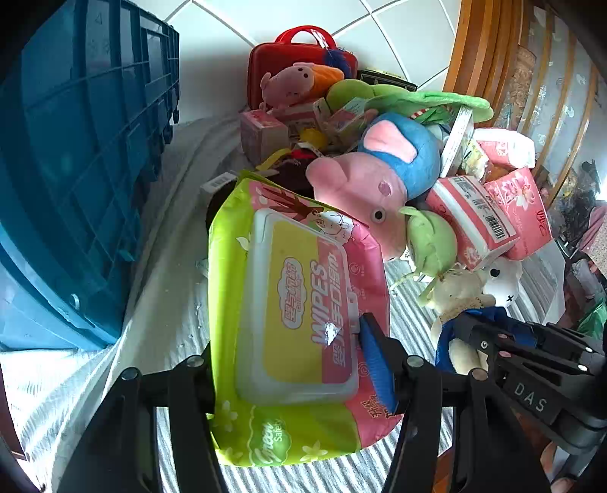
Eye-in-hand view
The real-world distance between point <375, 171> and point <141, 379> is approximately 23 centimetres.
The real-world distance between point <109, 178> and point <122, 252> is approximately 5 centimetres.
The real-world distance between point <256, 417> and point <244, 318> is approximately 4 centimetres.
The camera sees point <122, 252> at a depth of 13 centimetres.
